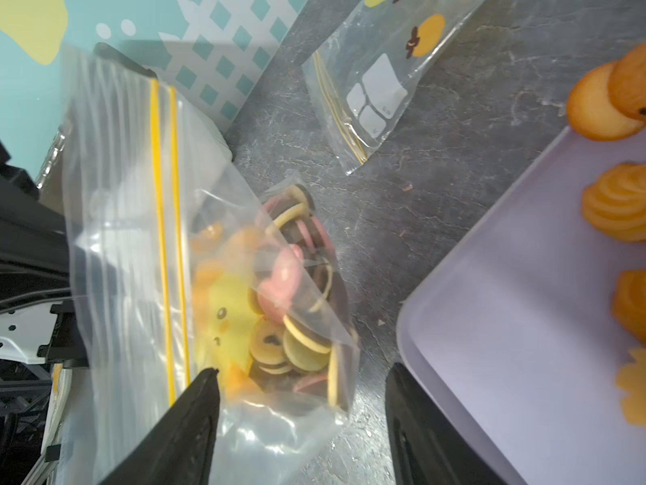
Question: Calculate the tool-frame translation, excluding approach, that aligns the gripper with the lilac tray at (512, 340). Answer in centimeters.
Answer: 13.2 cm to the right, 4.2 cm down.

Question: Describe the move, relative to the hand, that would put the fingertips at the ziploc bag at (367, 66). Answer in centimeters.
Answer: 6.7 cm to the right, 10.7 cm up, 25.1 cm forward.

